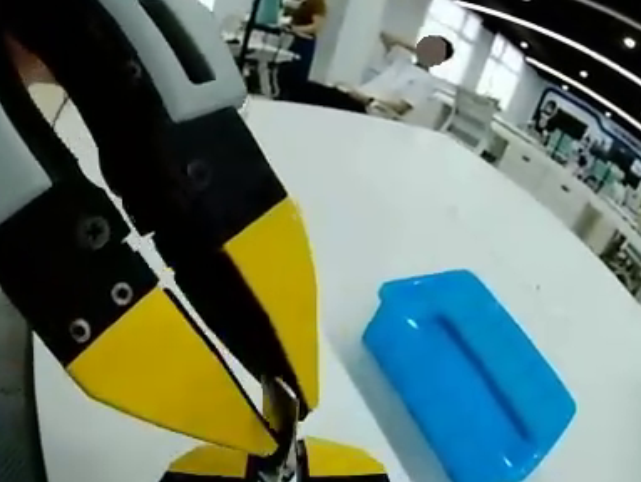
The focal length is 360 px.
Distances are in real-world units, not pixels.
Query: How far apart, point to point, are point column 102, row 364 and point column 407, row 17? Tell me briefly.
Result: Estimated: 393.7 centimetres.
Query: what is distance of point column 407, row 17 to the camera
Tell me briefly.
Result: Roughly 306.2 centimetres from the viewpoint.
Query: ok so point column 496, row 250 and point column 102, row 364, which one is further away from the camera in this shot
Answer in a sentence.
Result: It would be point column 496, row 250.
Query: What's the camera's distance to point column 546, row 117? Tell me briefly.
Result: Estimated at 383.2 centimetres.
